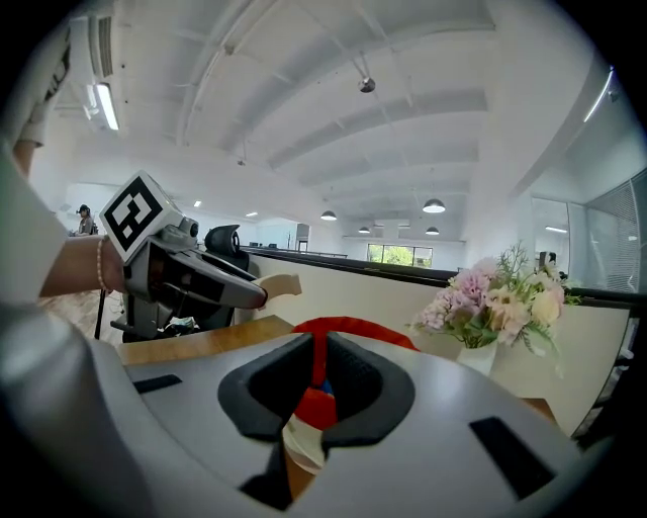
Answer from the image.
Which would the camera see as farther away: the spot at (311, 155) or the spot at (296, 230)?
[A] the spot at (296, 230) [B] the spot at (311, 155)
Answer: A
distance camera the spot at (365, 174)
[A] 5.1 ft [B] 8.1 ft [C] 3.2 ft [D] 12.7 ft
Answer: D
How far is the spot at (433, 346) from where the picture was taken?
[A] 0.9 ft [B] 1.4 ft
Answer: A
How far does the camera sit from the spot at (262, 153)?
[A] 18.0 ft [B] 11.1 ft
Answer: B
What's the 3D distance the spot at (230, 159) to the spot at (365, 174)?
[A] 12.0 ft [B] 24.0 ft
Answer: A
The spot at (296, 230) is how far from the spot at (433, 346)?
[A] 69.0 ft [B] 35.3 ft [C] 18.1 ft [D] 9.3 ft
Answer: C
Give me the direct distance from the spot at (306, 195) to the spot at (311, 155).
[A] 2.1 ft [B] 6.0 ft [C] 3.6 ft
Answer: B
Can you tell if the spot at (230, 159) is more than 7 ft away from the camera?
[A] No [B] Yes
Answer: B
